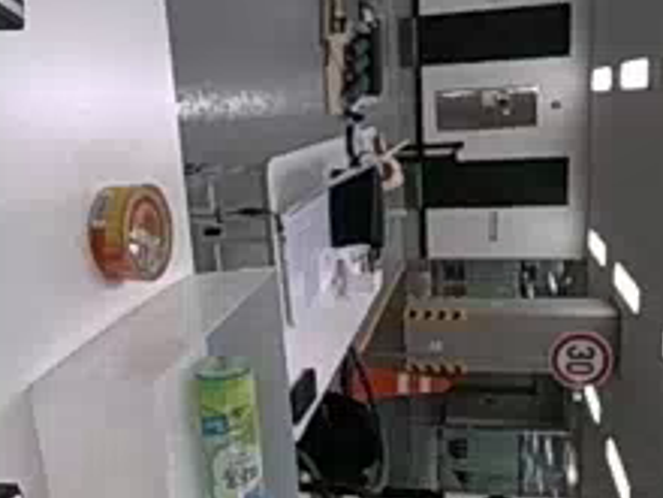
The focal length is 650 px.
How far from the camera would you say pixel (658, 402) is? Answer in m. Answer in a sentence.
The depth is 5.92 m.
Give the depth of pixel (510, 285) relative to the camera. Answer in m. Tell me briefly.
Roughly 8.77 m from the viewpoint.
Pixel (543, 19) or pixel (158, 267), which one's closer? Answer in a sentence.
The closer one is pixel (158, 267).
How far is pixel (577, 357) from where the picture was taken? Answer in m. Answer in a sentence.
It's roughly 4.85 m from the lens.
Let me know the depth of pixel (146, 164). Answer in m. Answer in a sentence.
The depth is 0.57 m.
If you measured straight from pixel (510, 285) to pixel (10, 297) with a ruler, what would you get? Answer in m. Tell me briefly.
Roughly 8.78 m in a straight line.
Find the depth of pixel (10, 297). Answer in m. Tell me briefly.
Depth: 0.40 m.
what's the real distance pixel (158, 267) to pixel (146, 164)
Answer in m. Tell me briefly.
About 0.10 m apart.
